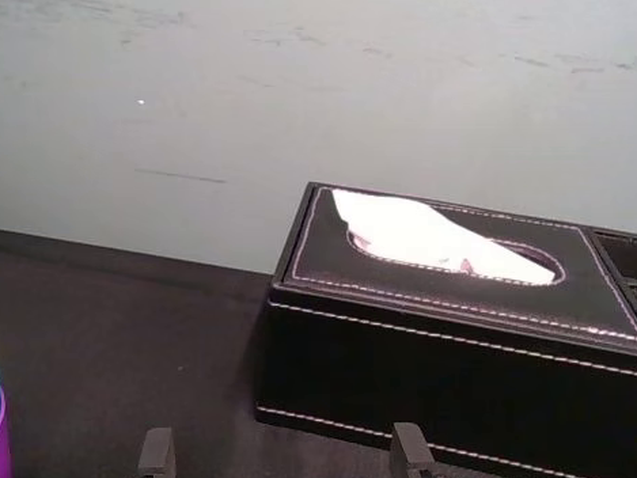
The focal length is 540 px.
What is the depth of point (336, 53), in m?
0.565
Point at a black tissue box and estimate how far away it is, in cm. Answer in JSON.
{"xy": [546, 384], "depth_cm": 24.5}
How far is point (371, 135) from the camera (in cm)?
60.3
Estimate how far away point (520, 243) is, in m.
0.300
